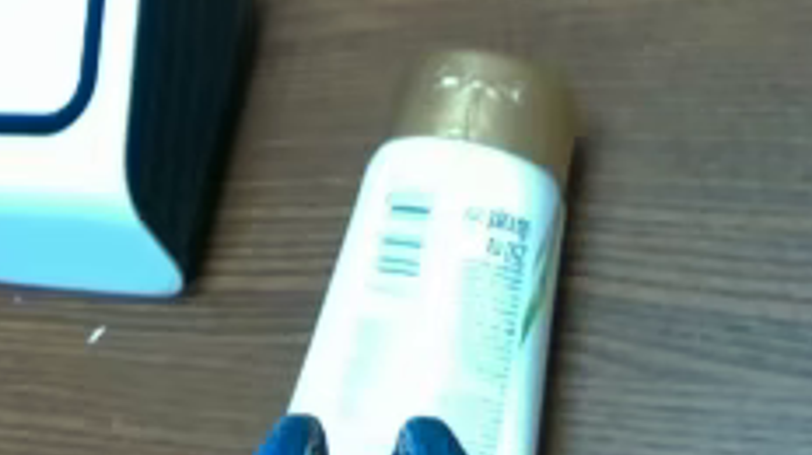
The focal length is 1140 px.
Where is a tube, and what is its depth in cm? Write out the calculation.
Location: (428, 344)
Opposite edges: (307, 362), (540, 388)
Apparent size = sqrt((540 - 307)**2 + (388 - 362)**2) = 234 px
Actual size ~ 5.4 cm
Distance = focal length * actual size / apparent size = 1140 * 5.4 / 234 = 26.3 cm
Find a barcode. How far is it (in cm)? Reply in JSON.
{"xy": [407, 204], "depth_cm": 26.8}
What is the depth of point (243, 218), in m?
0.339
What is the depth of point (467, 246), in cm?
26.1
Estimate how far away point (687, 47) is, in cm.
31.4
